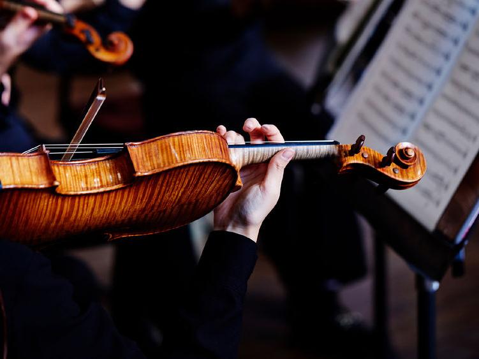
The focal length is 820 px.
the violin pegbox seen at (385, 165) width estimate = 2.0 inches.
grip width for the violin neck seen at (273, 148) = 0.9 inches.
larger item between the violin neck seen at (273, 148) and the violin pegbox seen at (385, 165) = The violin neck.
point-to-point distance the violin pegbox seen at (385, 165)–the violin neck seen at (273, 148) = 5.4 inches.
